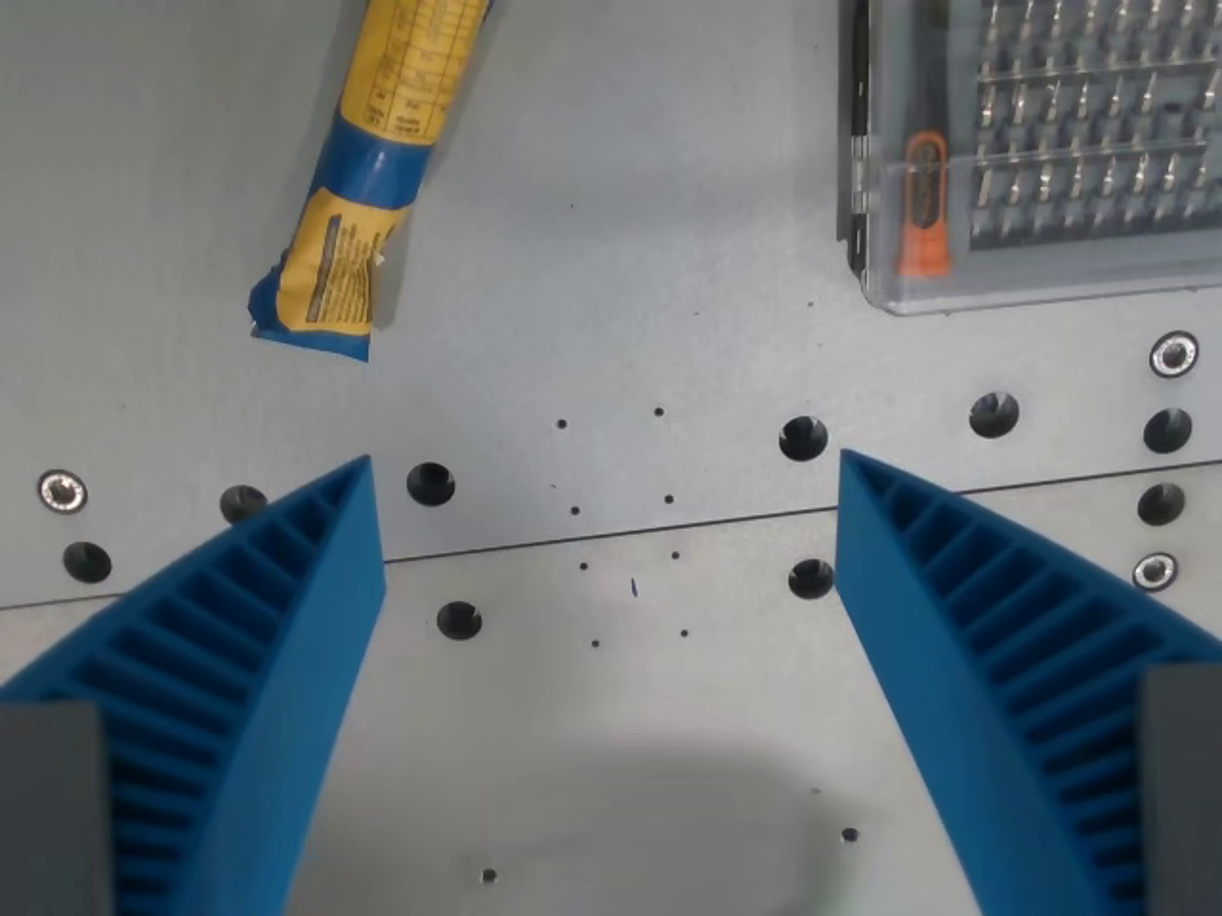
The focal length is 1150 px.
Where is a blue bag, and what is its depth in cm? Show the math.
Position in the image: (371, 170)
Edge pixels: (320, 150), (421, 186)
Size in pixels = sqrt((421 - 320)**2 + (186 - 150)**2) = 107 px
True size ~ 3.2 cm
Distance from the camera = focal length * true size / size in pixels = 1150 * 3.2 / 107 = 34.4 cm
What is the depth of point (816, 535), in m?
0.454
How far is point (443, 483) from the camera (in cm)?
44.0
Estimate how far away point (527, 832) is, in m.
0.517
